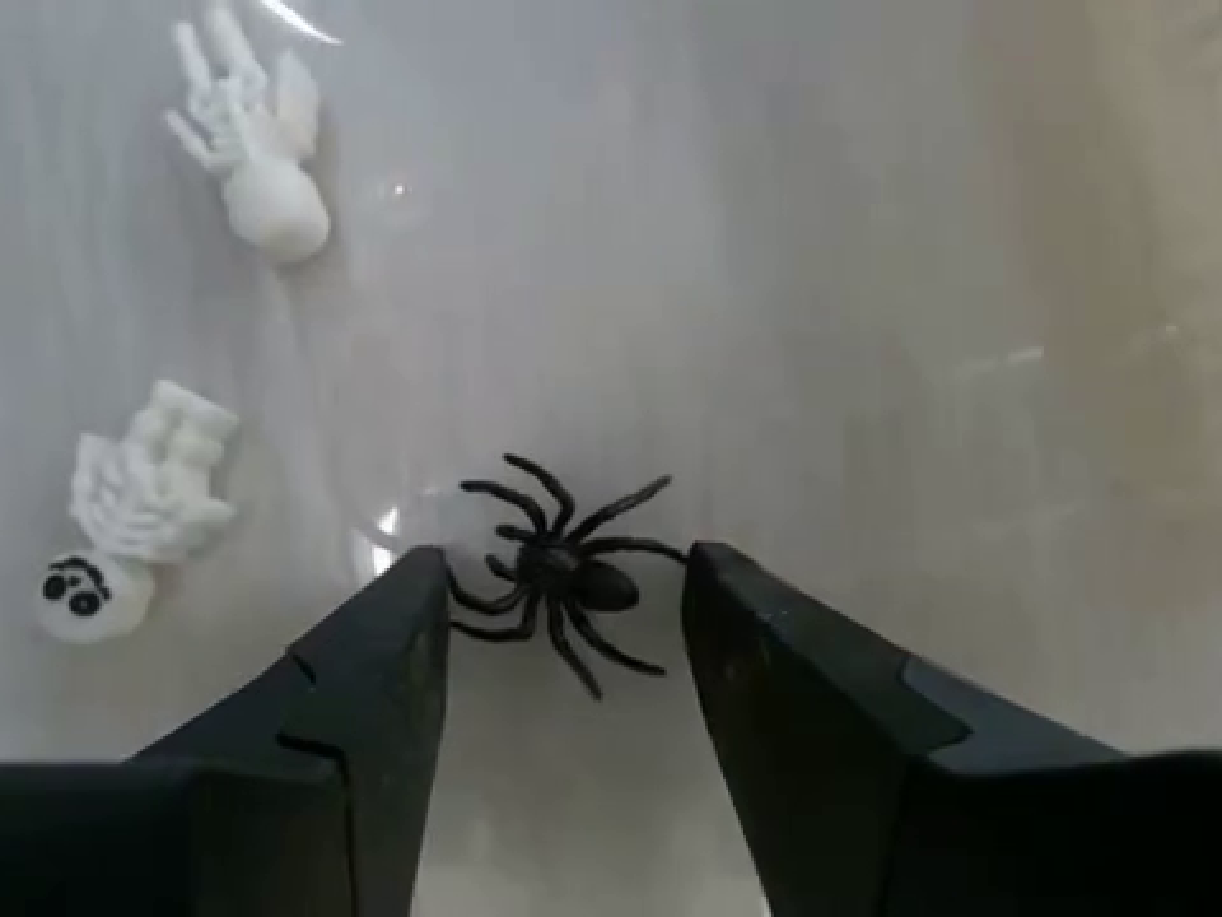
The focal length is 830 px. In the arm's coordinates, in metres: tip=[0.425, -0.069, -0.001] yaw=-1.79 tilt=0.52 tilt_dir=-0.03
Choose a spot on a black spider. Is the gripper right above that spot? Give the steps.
Black spider: pixel (561, 566)
Spot straight below the gripper: (586, 597)
Error right in the image ≈ -0.004 m
Error up in the image ≈ 0.003 m
Image right, in the arm's axes = (cos(yaw), sin(yaw)) = (cos(-1.79), sin(-1.79)) = (-0.217, -0.976)
Image up, in the arm's axes = (-sin(yaw), cos(yaw)) = (0.976, -0.217)
Move = error right · image right + error up · image up = -0.004 · (-0.217, -0.976) + 0.003 · (0.976, -0.217) = (0.004, 0.003) m
New position = tip + move = (0.425, -0.069) + (0.004, 0.003) = (0.429, -0.066) m
Distance to move = √(0.004² + 0.003²) = 0.005 m
Lined up (within 0.02 m)? 0.005 < 0.02, so yes
